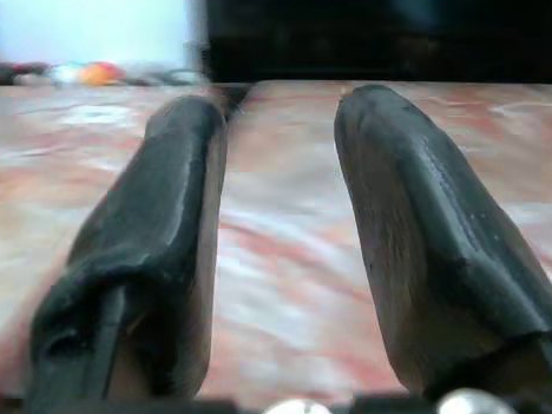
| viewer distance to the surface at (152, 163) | 68 millimeters |
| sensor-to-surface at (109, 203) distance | 66 millimeters |
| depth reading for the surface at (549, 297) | 65 millimeters |
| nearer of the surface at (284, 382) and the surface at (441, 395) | the surface at (441, 395) |
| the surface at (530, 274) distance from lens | 64 millimeters |
